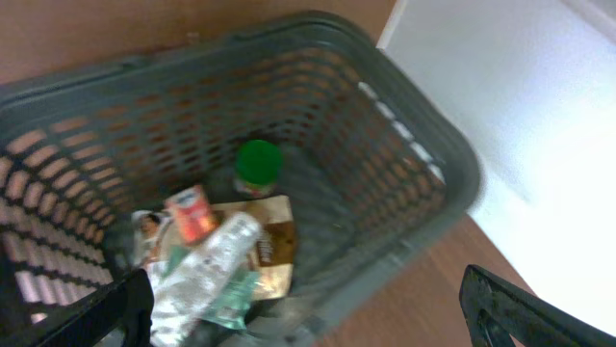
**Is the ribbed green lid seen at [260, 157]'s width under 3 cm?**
no

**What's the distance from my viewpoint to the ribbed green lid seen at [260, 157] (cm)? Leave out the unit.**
46.9

